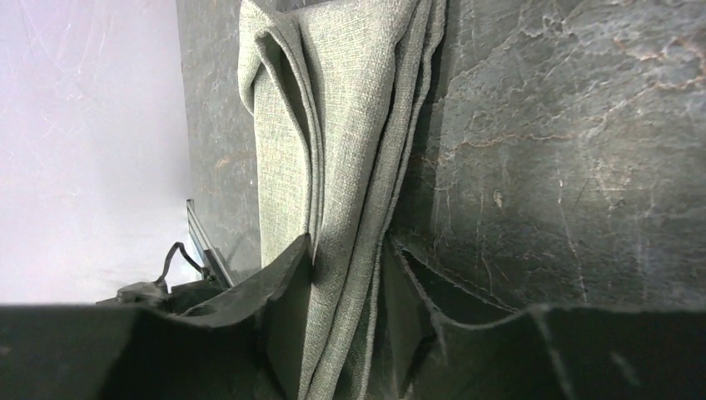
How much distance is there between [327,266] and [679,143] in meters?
0.110

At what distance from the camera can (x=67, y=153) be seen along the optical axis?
62.0cm

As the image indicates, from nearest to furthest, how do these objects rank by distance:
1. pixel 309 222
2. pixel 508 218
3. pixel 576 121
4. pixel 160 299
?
pixel 576 121 → pixel 508 218 → pixel 309 222 → pixel 160 299

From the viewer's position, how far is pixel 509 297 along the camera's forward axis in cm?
11.5

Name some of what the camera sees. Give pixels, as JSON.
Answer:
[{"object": "napkin", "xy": [333, 125]}]

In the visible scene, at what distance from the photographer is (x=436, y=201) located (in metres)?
0.137

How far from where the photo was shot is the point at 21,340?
32 millimetres

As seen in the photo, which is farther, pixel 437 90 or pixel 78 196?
pixel 78 196

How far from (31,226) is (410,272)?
0.780 meters

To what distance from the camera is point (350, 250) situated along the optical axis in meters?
0.142

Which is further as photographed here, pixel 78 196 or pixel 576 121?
pixel 78 196

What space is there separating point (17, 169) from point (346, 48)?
27.78 inches

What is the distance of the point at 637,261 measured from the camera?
0.276 feet

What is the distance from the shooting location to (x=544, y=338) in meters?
0.034

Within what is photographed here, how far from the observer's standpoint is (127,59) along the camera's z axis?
620 millimetres

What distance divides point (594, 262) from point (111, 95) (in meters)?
0.746

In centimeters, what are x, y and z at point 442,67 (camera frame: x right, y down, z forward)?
(3.2, -4.7, 12.7)

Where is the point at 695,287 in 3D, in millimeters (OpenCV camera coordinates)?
(73, 18, 76)
